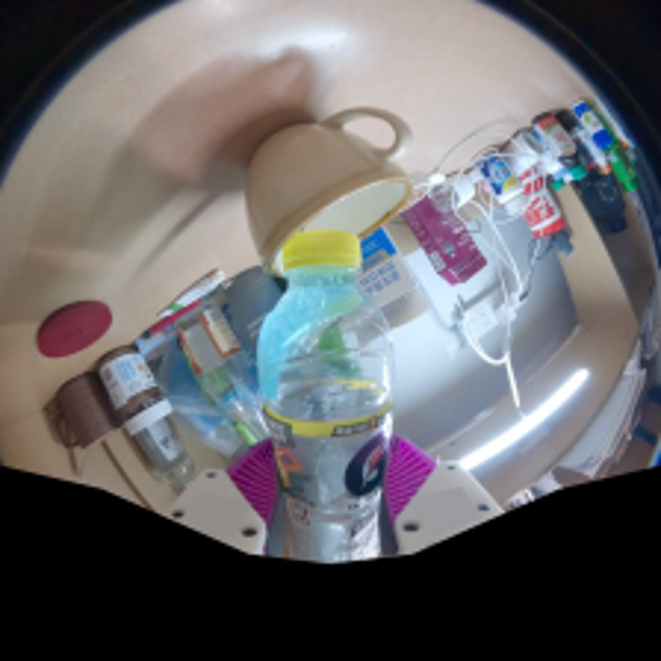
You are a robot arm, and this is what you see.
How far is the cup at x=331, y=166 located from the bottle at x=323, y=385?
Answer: ~3.7 inches.
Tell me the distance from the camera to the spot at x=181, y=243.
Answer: ~7.0 inches.
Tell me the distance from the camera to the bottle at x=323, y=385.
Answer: ~3.5 inches.
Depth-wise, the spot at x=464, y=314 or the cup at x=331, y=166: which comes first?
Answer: The cup at x=331, y=166.
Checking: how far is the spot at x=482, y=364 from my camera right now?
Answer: ~23.7 inches.
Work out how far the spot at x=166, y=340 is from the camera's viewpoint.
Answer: ~12.9 inches.
